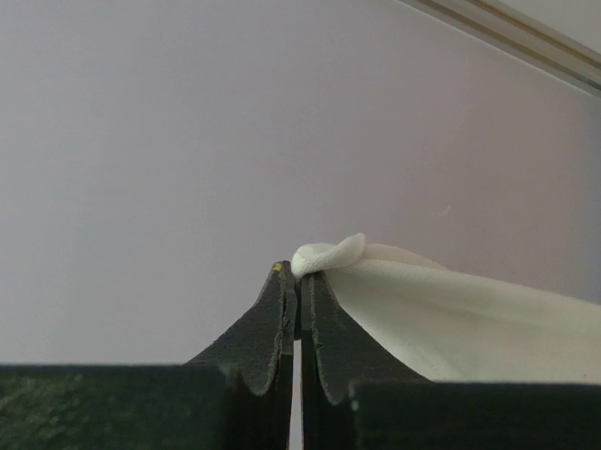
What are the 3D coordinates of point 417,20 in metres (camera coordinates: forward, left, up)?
(0.497, -0.121, 0.211)

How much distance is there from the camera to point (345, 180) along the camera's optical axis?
44.2 centimetres

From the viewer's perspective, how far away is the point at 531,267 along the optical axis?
0.516 metres

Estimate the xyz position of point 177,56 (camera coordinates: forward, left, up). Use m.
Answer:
(0.394, 0.100, 0.137)

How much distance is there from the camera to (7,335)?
32.6 centimetres

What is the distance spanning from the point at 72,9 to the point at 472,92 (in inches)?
15.24

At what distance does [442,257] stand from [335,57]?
0.216 meters

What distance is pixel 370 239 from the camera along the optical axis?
444 mm

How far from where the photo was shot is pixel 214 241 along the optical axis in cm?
38.8

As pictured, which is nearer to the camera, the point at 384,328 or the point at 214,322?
the point at 384,328

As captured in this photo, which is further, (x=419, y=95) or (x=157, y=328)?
(x=419, y=95)

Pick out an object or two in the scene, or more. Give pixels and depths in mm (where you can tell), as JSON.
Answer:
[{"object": "grey wall", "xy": [40, 106], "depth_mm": 351}, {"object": "white t-shirt", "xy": [494, 333]}]

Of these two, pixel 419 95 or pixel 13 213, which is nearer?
pixel 13 213

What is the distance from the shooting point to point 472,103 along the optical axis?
513 millimetres

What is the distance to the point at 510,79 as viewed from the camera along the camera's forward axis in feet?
1.769

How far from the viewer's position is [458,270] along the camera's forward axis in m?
0.479

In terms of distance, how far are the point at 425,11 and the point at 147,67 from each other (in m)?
0.291

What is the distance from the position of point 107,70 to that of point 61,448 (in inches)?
15.32
